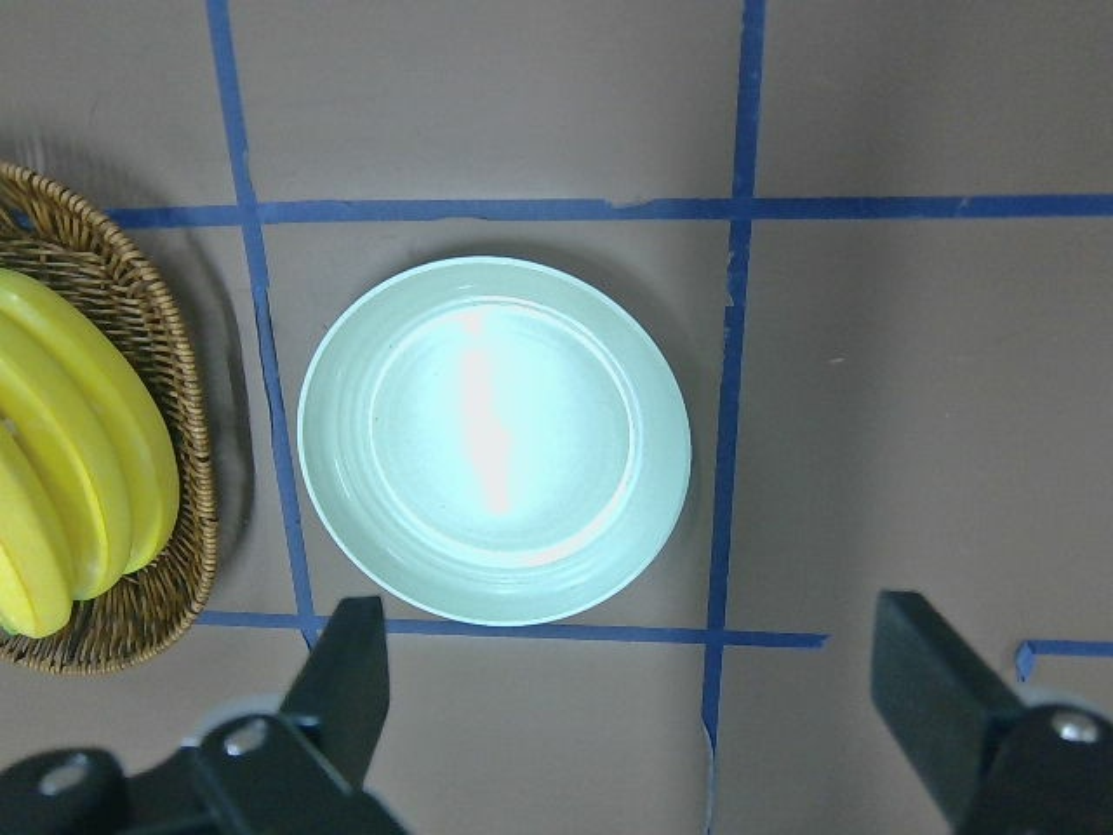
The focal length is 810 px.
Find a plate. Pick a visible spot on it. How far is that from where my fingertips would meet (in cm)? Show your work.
Where the fingertips would meet: at (628, 612), depth ~ 15.9 cm
Plate: at (496, 444), depth ~ 42.1 cm
Ahead = object depth - fingertip depth = 42.1 - 15.9 = 26.2 cm
Right of the fingertips ~ -5.0 cm
Down from the fingertips ~ -2.4 cm
Total distance = sqrt(ahead**2 + right**2 + down**2) = sqrt(26.2**2 + (-5.0)**2 + (-2.4)**2) = 26.8 cm
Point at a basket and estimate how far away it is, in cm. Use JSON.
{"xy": [56, 239], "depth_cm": 39.8}
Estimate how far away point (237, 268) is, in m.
0.407
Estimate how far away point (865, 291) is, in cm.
38.6
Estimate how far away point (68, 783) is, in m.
0.090
